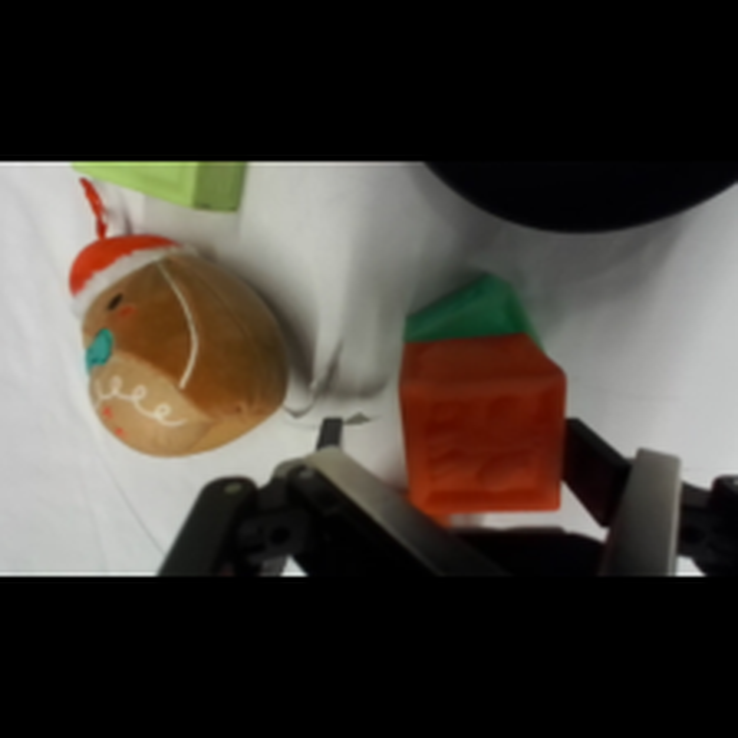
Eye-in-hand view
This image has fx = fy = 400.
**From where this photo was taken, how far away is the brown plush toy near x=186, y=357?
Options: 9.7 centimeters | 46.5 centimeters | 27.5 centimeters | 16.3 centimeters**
16.3 centimeters

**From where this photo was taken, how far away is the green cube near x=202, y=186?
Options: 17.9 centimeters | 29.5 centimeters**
17.9 centimeters

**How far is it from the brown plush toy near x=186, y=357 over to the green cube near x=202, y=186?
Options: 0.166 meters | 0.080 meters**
0.080 meters

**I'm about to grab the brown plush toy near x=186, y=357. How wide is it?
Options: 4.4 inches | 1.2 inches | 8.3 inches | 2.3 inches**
4.4 inches

